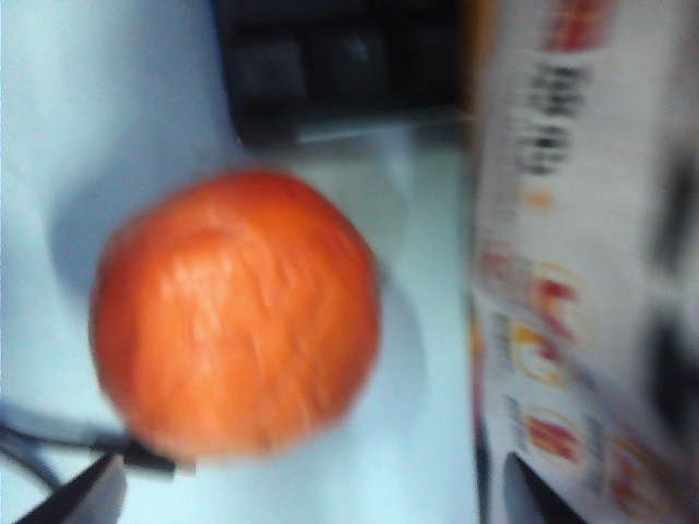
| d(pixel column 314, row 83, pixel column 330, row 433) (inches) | 4.8 |
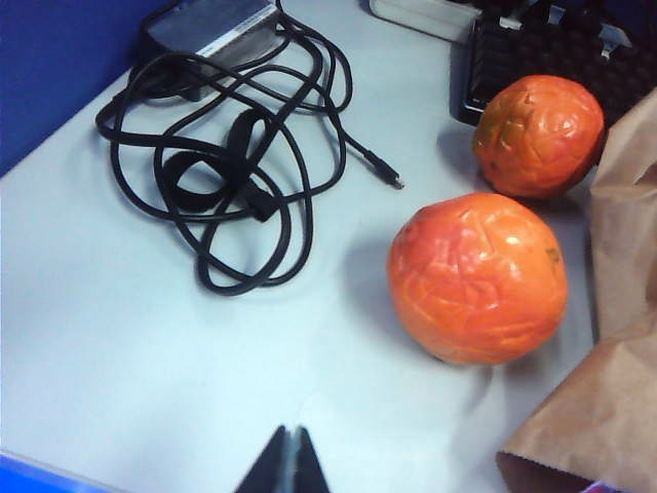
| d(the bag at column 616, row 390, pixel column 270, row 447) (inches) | 5.4 |
